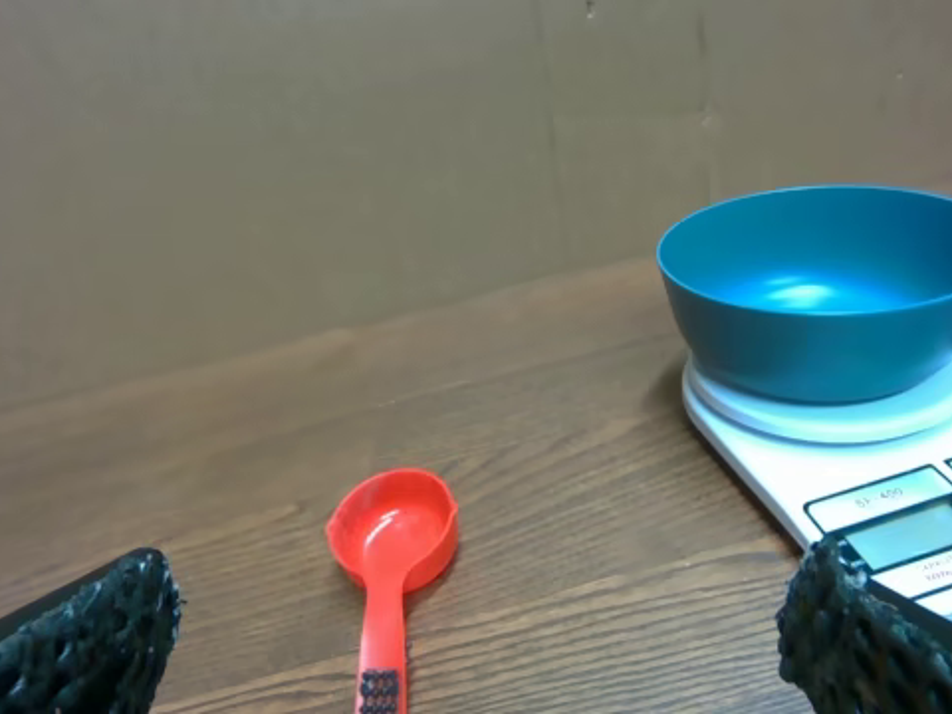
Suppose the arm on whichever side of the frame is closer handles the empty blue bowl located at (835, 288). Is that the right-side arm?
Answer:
Yes
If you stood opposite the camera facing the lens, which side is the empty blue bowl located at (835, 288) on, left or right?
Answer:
Left
